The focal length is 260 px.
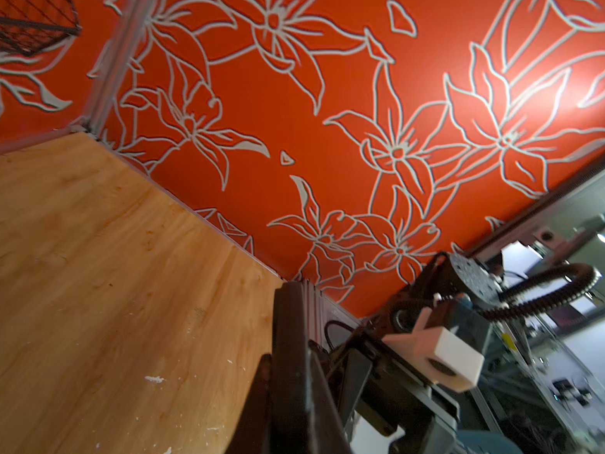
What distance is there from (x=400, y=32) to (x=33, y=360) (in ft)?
2.620

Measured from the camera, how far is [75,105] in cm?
55.3

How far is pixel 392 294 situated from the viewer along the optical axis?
0.907 m

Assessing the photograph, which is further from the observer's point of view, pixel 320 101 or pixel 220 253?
pixel 220 253

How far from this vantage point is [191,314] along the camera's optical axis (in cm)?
49.6

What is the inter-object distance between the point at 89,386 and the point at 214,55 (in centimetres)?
62.1

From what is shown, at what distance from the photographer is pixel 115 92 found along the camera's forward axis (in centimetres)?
60.0

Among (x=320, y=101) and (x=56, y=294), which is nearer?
(x=56, y=294)

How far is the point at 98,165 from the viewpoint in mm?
547

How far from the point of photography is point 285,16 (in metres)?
0.539

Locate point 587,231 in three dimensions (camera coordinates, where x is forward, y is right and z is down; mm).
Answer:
(662, 657, 8)

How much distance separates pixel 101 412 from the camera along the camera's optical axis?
318 millimetres

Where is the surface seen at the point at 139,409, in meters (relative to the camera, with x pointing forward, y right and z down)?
(0.349, -0.226, 0.236)

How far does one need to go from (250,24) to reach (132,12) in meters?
0.252

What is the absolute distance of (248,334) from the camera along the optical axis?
0.568 m

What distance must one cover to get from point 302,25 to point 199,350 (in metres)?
0.645

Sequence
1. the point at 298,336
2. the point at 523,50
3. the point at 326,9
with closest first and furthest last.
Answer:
the point at 298,336, the point at 326,9, the point at 523,50

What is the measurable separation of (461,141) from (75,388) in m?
0.852

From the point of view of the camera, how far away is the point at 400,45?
1.851ft

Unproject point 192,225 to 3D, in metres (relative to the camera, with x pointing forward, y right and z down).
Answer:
(0.649, -0.283, -0.005)

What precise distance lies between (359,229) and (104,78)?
748mm

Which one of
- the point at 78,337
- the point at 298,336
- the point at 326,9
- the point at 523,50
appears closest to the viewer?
the point at 298,336

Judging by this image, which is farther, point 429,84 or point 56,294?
point 429,84
